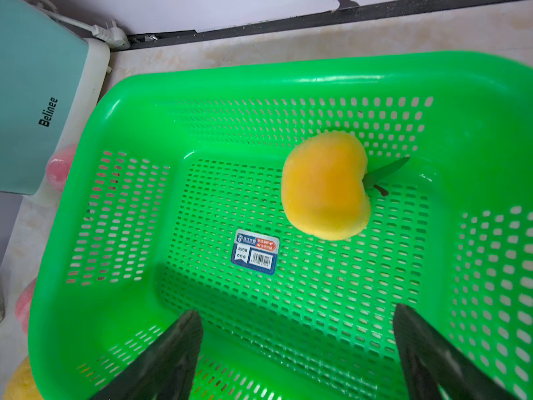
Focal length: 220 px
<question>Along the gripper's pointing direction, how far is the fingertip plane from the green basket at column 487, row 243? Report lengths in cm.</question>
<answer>The green basket at column 487, row 243 is 4.9 centimeters ahead.</answer>
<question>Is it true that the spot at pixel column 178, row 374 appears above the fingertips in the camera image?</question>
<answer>No.</answer>
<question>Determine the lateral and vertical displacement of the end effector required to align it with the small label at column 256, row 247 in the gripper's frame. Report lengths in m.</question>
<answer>It's 0.045 meters left and 0.066 meters down.</answer>
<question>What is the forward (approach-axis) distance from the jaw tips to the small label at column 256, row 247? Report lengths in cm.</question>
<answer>I'd say 12.6 centimeters.</answer>
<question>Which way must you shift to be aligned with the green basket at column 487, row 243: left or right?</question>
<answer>My answer: right.</answer>
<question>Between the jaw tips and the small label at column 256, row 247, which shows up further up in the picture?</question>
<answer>In the picture, the small label at column 256, row 247 appears further up.</answer>
